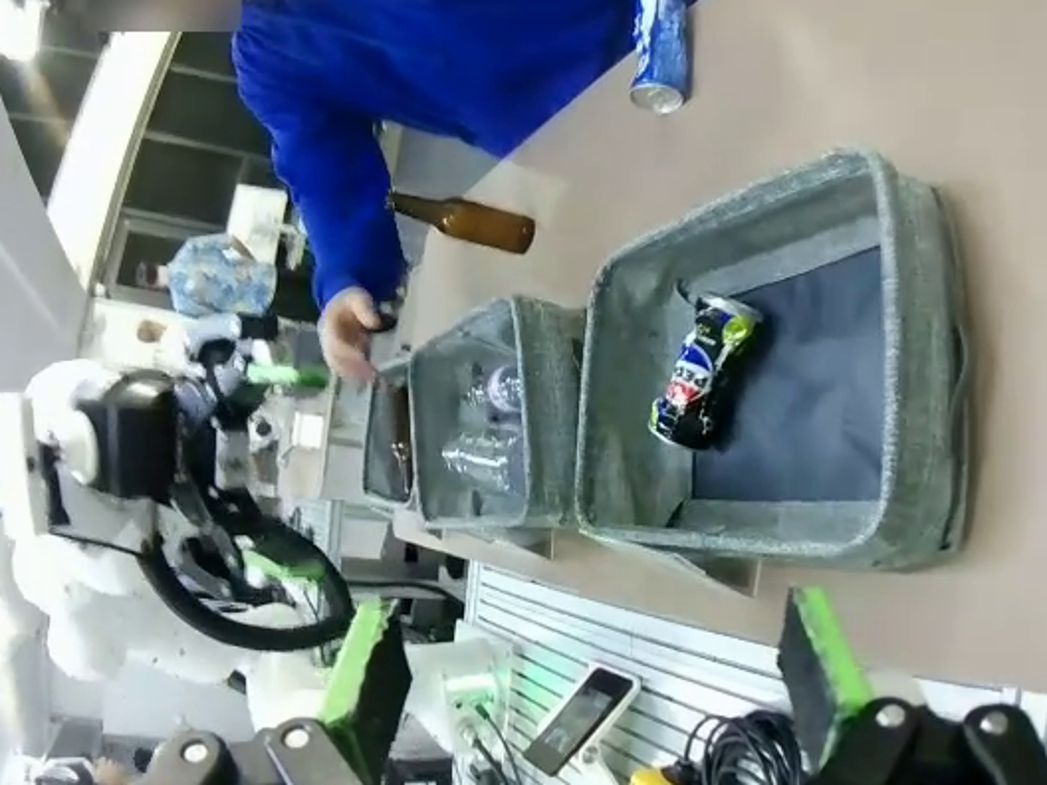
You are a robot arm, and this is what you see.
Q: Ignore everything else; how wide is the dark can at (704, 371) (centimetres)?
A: The dark can at (704, 371) is approximately 4.5 centimetres in width.
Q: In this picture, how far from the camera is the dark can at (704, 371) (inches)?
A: Looking through the camera, the dark can at (704, 371) is about 19.8 inches away.
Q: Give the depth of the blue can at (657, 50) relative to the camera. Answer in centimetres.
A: Relative to the camera, the blue can at (657, 50) sits at a depth of 62.5 centimetres.
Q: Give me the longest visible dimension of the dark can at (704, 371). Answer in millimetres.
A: The estimated length of the dark can at (704, 371) is 111 millimetres.
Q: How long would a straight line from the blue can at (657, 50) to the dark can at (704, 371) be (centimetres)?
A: The dark can at (704, 371) lies at a distance from the blue can at (657, 50) of about 34.0 centimetres.
